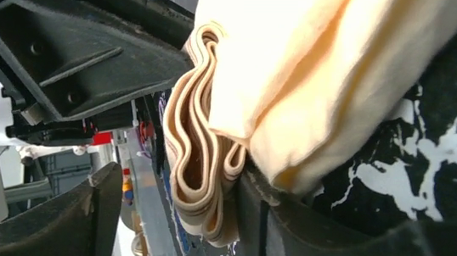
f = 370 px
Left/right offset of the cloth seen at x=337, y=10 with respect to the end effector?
0.036 metres right.

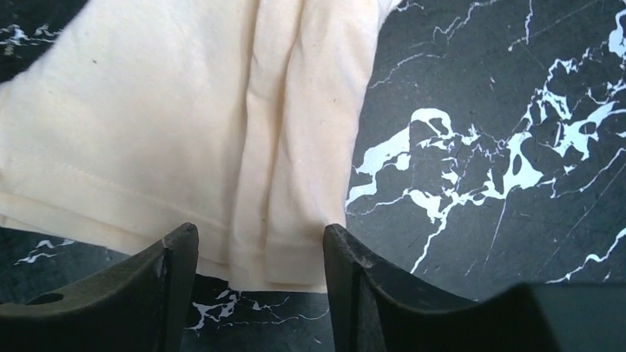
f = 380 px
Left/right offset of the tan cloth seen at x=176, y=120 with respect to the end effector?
0.032 metres left.

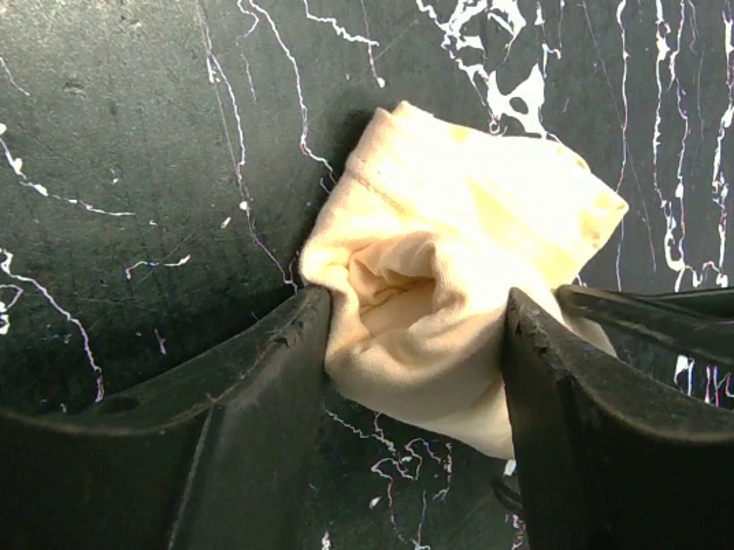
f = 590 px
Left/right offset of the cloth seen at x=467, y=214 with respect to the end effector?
0.015 metres right.

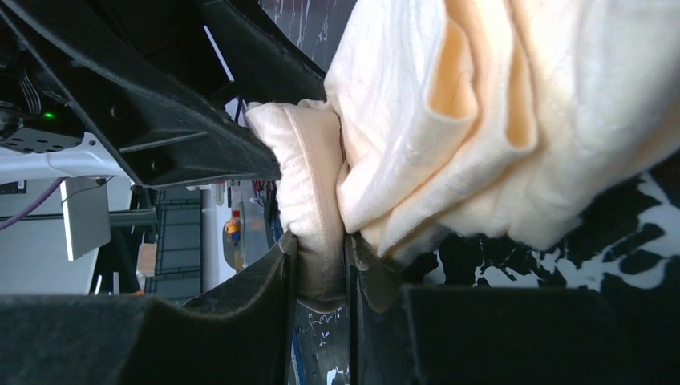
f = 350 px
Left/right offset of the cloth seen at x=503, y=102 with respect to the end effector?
0.037 metres right.

